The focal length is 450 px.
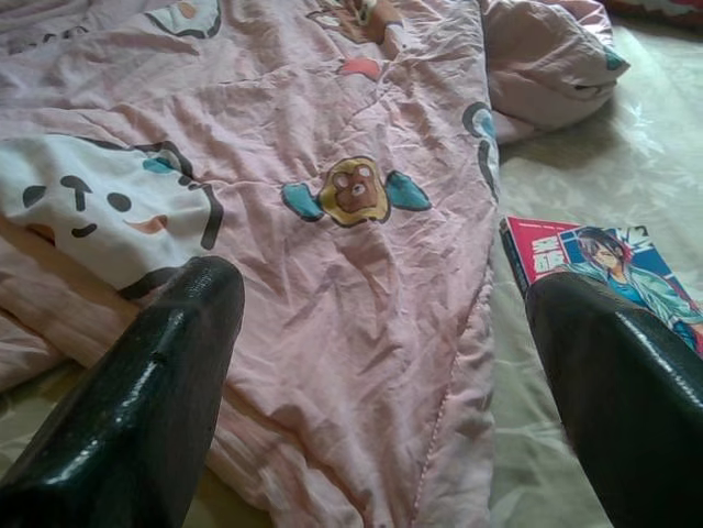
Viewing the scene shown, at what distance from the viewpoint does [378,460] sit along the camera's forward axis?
0.831ft

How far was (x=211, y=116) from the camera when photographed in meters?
0.43

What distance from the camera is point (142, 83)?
47.9 cm

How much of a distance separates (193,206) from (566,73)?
44.9cm

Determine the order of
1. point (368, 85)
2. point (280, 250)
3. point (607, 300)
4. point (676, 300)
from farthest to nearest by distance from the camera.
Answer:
point (368, 85) → point (676, 300) → point (280, 250) → point (607, 300)

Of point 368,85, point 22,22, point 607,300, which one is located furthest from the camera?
point 22,22

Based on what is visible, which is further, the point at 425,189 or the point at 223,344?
the point at 425,189

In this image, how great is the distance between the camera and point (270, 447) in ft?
0.82

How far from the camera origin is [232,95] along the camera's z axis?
0.45m

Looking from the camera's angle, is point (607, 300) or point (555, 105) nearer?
point (607, 300)

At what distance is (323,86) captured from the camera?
47.3 centimetres

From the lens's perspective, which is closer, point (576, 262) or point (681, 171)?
point (576, 262)

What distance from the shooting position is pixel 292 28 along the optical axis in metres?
0.62

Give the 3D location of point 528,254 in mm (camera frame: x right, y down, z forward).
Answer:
(160, -7, 397)

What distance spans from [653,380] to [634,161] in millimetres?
596

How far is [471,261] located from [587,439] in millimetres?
269

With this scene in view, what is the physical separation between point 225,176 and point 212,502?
0.24 meters

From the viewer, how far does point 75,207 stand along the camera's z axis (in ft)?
0.94

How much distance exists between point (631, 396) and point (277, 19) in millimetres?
675

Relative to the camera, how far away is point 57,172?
12.11 inches

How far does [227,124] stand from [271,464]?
0.31 metres

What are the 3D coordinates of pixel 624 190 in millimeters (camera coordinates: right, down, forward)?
(314, -83, 503)

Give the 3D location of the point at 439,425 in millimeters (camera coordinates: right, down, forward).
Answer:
(52, 97, 262)
